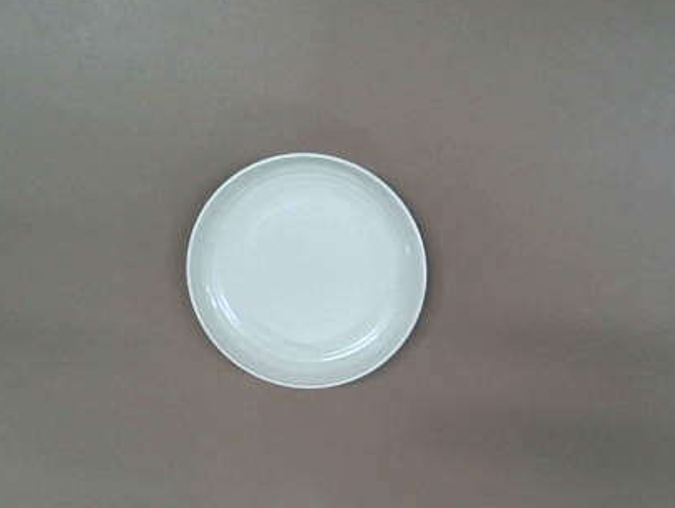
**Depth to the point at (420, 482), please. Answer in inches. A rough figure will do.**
It's 23 in away.

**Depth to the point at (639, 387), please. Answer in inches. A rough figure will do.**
It's 22 in away.

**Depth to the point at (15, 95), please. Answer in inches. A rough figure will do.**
It's 22 in away.

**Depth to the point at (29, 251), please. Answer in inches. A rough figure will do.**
It's 23 in away.

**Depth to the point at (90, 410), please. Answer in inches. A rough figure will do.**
It's 23 in away.

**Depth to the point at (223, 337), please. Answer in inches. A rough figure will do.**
It's 22 in away.

